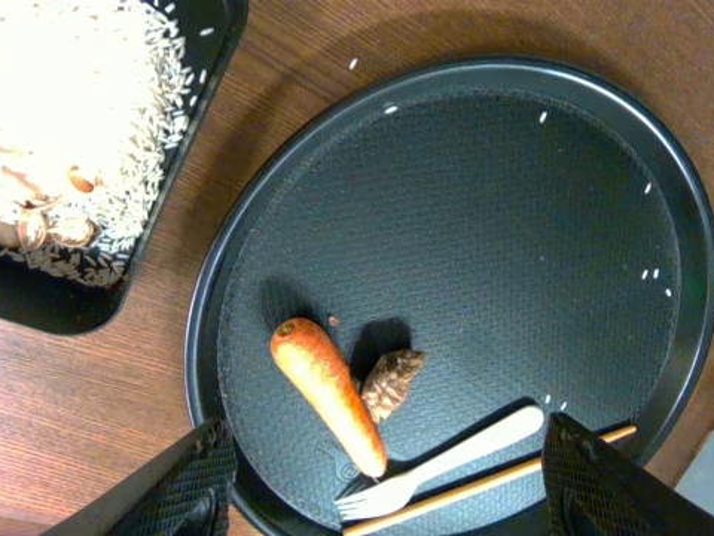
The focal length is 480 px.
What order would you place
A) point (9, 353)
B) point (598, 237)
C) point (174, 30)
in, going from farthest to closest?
point (598, 237) > point (9, 353) > point (174, 30)

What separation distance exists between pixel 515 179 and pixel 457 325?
10.0cm

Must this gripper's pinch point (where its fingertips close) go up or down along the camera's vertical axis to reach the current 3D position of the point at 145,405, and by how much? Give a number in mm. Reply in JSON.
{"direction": "down", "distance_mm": 48}

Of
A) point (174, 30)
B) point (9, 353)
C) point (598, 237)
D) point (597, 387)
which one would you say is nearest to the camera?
point (174, 30)

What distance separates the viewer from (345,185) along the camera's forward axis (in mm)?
274

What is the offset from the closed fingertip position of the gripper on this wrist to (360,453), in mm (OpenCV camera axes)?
(-3, 84, 212)

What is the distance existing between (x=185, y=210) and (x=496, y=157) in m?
0.180

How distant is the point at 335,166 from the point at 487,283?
0.406 ft

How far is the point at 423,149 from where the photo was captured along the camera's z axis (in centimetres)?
27.6

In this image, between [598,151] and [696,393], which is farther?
[696,393]

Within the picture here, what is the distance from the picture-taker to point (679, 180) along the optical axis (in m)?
0.309

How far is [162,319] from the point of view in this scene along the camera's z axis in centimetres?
28.2

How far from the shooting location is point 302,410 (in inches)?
12.31

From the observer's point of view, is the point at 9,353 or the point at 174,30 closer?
the point at 174,30

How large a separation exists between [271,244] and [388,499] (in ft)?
0.662

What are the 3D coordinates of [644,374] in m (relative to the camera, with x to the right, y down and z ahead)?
(0.224, 0.083, 0.358)

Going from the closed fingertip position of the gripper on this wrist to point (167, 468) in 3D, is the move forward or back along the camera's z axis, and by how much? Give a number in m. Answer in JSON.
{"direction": "back", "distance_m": 0.022}

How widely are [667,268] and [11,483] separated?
1.461 ft

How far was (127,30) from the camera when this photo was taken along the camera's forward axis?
0.763 feet

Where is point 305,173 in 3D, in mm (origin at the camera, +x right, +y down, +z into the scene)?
(-27, -52, 267)

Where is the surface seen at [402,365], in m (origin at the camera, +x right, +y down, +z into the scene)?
(0.028, 0.059, 0.293)

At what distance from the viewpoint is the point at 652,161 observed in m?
0.305

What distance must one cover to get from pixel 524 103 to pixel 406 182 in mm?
83

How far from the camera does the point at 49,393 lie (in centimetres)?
28.3

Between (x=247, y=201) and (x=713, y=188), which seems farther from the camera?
(x=713, y=188)

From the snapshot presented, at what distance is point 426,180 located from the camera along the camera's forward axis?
28.2cm

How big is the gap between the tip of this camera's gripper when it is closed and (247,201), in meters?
0.180
